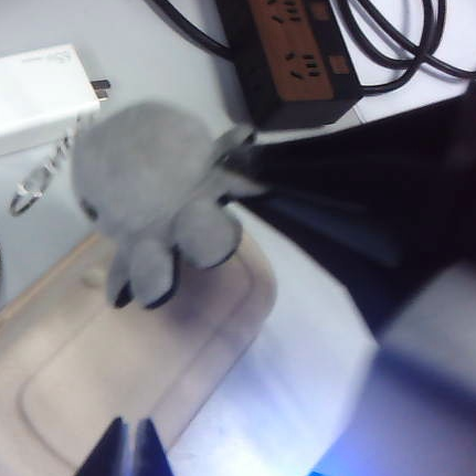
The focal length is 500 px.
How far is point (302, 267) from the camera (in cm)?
32.7
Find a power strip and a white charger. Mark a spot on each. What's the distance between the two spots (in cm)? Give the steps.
Power strip: at (296, 71), depth ≈ 32.3 cm
White charger: at (31, 98), depth ≈ 26.4 cm
Difference in the image plane ≈ 15.6 cm
Depth difference = 32.3 - 26.4 = 5.9 cm
Distance = √(difference in the image plane² + depth difference²) = √(15.6² + 5.9²) = 16.7 cm
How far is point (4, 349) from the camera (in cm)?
21.5
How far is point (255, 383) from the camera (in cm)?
29.4
